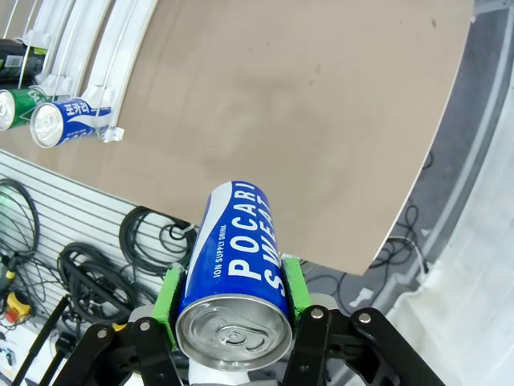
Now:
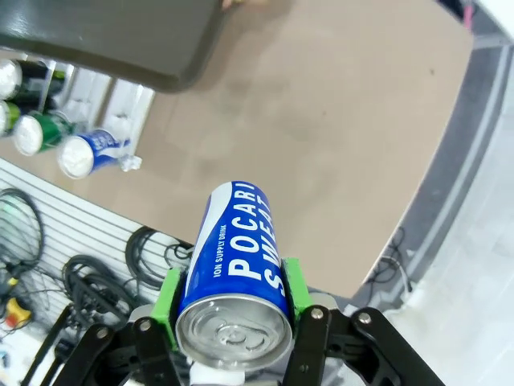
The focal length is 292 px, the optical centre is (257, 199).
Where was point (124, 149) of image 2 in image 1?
[103, 119]
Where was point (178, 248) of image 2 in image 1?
[173, 229]
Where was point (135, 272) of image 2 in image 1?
[130, 257]
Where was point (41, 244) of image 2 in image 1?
[36, 234]
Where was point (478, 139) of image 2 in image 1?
[488, 113]
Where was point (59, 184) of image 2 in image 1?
[43, 165]
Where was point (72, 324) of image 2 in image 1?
[71, 316]
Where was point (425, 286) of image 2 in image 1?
[442, 267]
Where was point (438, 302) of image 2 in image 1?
[455, 283]
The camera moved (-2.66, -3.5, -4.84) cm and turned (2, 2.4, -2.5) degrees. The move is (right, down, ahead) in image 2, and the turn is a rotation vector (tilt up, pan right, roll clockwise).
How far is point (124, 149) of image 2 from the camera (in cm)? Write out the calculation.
In image 1: (103, 119)
Lens distortion: too large to triangulate
Estimated depth: about 39.7 cm
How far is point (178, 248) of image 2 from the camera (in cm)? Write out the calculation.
In image 1: (173, 229)
Lens distortion: small
Without the rotation = (173, 229) rotated by (-2, -2.4, 2.5) degrees = (158, 236)
Parallax in x = 158 - 178 = -20 px
Pixels from centre = 158 - 257 = -99 px
Depth = (focal length * move right - pixels from centre * move ahead) / parallax = (292 * (-2.66) - (-99) * (-4.84)) / (-20) = (-776.72 - 479.16) / (-20) = -1255.88 / (-20) = 62.8 cm
